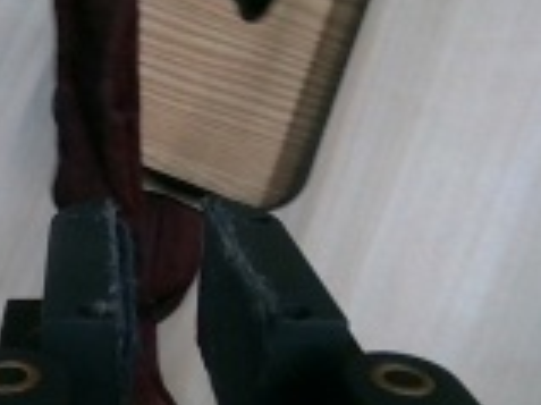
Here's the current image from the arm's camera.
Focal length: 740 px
Q: Compute the depth of the surface at (222, 66) in camera coordinates.
A: Around 30.1 centimeters.
Q: Looking at this photo, what's the depth of the surface at (420, 175)?
A: Around 31.9 centimeters.
Q: Depth-wise, the surface at (18, 90) or the surface at (539, 18): which comes first?
A: The surface at (18, 90).
Q: Find the distance between the surface at (539, 18) and the surface at (256, 114).
A: Around 12.7 centimeters.
Q: The surface at (515, 308) — depth?
A: Around 31.8 centimeters.
Q: please estimate depth for the surface at (256, 114)
A: Around 30.1 centimeters.
